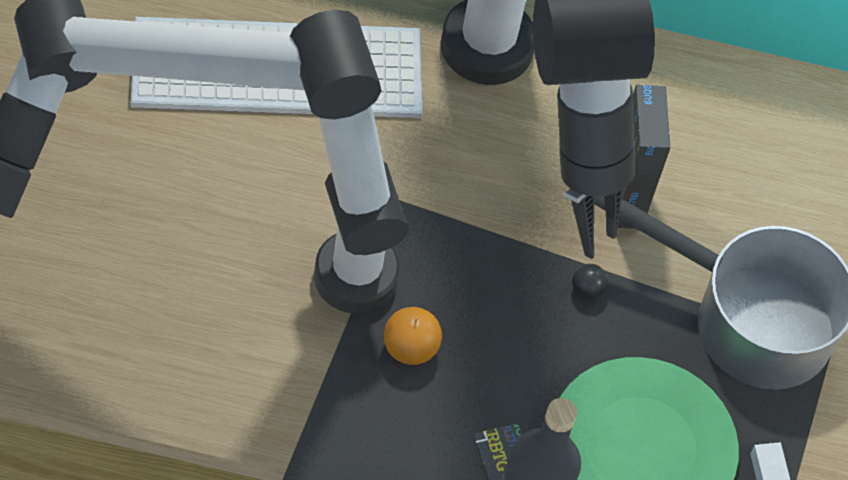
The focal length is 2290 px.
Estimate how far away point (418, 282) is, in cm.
272.1
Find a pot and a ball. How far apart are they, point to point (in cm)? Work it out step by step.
Pot: pixel (763, 300), depth ≈ 275.2 cm
Ball: pixel (590, 281), depth ≈ 269.9 cm
Offset in the image plane ≈ 21.3 cm
Depth offset = 275.2 − 269.9 = 5.3 cm
Straight-line distance = √(offset in the image plane² + depth offset²) = √(21.3² + 5.3²) = 21.9 cm
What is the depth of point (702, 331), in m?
2.710
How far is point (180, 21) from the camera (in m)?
2.864
